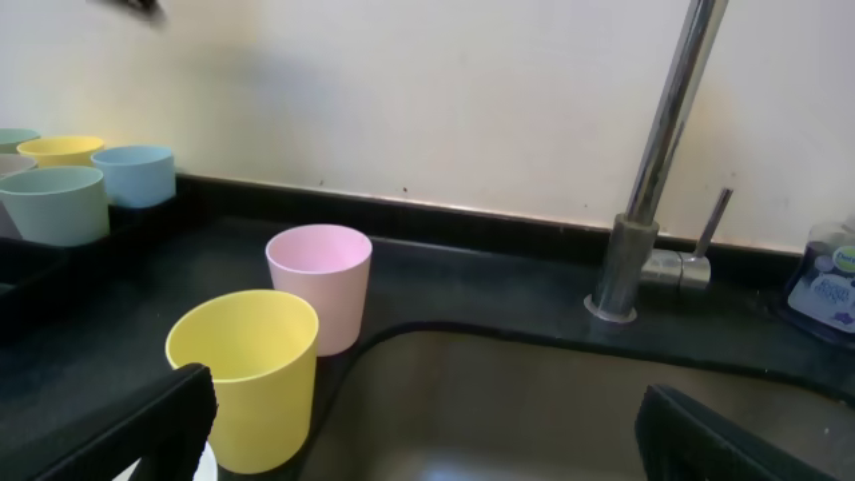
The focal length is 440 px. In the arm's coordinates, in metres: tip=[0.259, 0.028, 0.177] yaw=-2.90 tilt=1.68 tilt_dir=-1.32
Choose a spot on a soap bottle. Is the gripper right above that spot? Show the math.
Soap bottle: at (820, 287)
Where the gripper would land: below the picture
Offset right in the picture ~ 0.318 m
Offset up in the picture ~ 0.255 m
Picture right, in the arm's axes = (cos(yaw), sin(yaw)) = (cos(-2.90), sin(-2.90)) = (-0.971, -0.239)
Picture up, in the arm's axes = (-sin(yaw), cos(yaw)) = (0.239, -0.971)
Move = offset right * picture right + offset up * picture up = 0.318 * (-0.971, -0.239) + 0.255 * (0.239, -0.971) = (-0.248, -0.324) m
New position = tip + move = (0.259, 0.028) + (-0.248, -0.324) = (0.011, -0.296) m
Length of the move = sqrt((-0.248)**2 + (-0.324)**2) = 0.408 m
Lined up (within 0.02 m)? 0.408 >= 0.02, so no
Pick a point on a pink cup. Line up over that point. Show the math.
Pink cup: at (318, 254)
Where the gripper would land: below the picture
Offset right in the picture ~ -0.094 m
Offset up in the picture ~ 0.209 m
Picture right, in the arm's axes = (cos(yaw), sin(yaw)) = (cos(-2.90), sin(-2.90)) = (-0.971, -0.239)
Picture up, in the arm's axes = (-sin(yaw), cos(yaw)) = (0.239, -0.971)
Move = offset right * picture right + offset up * picture up = -0.094 * (-0.971, -0.239) + 0.209 * (0.239, -0.971) = (0.141, -0.180) m
New position = tip + move = (0.259, 0.028) + (0.141, -0.180) = (0.400, -0.152) m
Length of the move = sqrt(0.141**2 + (-0.180)**2) = 0.229 m
Already lined up (within 0.02 m)? 0.229 >= 0.02, so no
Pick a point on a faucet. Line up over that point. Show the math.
Faucet: at (636, 265)
Where the gripper would land: below the picture
Offset right in the picture ~ 0.157 m
Offset up in the picture ~ 0.243 m
Picture right, in the arm's axes = (cos(yaw), sin(yaw)) = (cos(-2.90), sin(-2.90)) = (-0.971, -0.239)
Picture up, in the arm's axes = (-sin(yaw), cos(yaw)) = (0.239, -0.971)
Move = offset right * picture right + offset up * picture up = 0.157 * (-0.971, -0.239) + 0.243 * (0.239, -0.971) = (-0.094, -0.273) m
New position = tip + move = (0.259, 0.028) + (-0.094, -0.273) = (0.165, -0.245) m
Length of the move = sqrt((-0.094)**2 + (-0.273)**2) = 0.289 m
Already lined up (within 0.02 m)? 0.289 >= 0.02, so no
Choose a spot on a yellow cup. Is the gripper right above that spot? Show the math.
Yellow cup: at (247, 333)
Where the gripper would land: below the picture
Offset right in the picture ~ -0.109 m
Offset up in the picture ~ 0.118 m
Picture right, in the arm's axes = (cos(yaw), sin(yaw)) = (cos(-2.90), sin(-2.90)) = (-0.971, -0.239)
Picture up, in the arm's axes = (-sin(yaw), cos(yaw)) = (0.239, -0.971)
Move = offset right * picture right + offset up * picture up = -0.109 * (-0.971, -0.239) + 0.118 * (0.239, -0.971) = (0.134, -0.089) m
New position = tip + move = (0.259, 0.028) + (0.134, -0.089) = (0.393, -0.061) m
Length of the move = sqrt(0.134**2 + (-0.089)**2) = 0.161 m
Lined up (within 0.02 m)? 0.161 >= 0.02, so no
